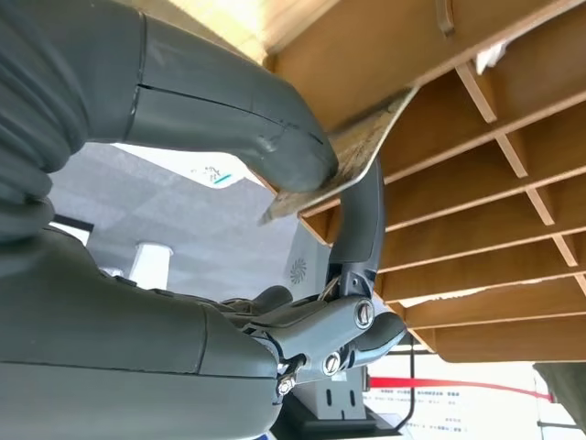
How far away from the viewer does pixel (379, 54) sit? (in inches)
~5.8in
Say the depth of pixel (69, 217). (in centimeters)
~263.1cm
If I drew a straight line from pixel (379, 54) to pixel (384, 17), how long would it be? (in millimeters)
~16mm
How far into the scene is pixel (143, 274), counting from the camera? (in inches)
~118.9in
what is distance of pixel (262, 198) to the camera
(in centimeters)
~209.9cm
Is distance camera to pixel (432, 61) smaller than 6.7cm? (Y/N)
N
